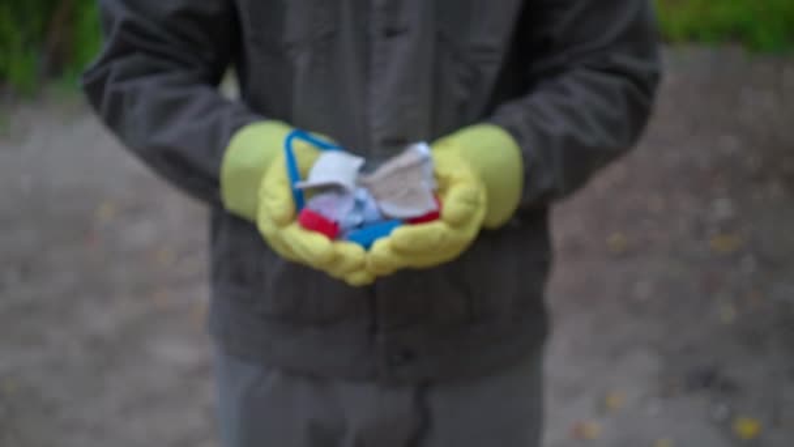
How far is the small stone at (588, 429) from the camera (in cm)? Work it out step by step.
Edge pixels: (572, 430), (601, 430)
Real span ~ 9.1 cm
Span in the image = 601 - 572 = 29 px
Focal length ~ 830 px
Distance from the camera = focal length * real span / span in the image = 830 * 9.1 / 29 = 260.4 cm
